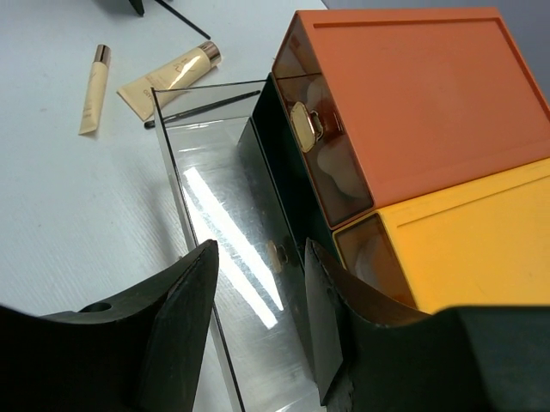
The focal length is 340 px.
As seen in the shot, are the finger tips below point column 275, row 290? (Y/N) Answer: N
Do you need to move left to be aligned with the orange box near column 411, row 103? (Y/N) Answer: N
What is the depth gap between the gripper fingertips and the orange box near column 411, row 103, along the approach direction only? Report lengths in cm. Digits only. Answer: 15.3
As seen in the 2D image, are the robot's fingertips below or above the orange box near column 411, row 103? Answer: below
